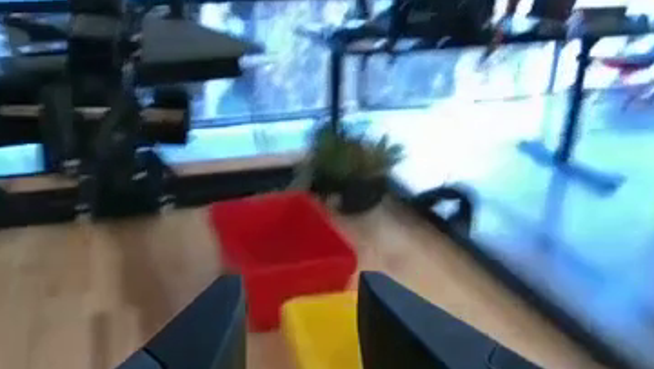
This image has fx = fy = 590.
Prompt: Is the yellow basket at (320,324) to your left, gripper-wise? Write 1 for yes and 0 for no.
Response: 0

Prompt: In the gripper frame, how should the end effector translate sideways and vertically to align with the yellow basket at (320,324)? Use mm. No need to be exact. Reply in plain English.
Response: The gripper should go 43 mm to the right and 204 mm down.

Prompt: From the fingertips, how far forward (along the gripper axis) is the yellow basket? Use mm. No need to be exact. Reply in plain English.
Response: The yellow basket is 307 mm ahead.

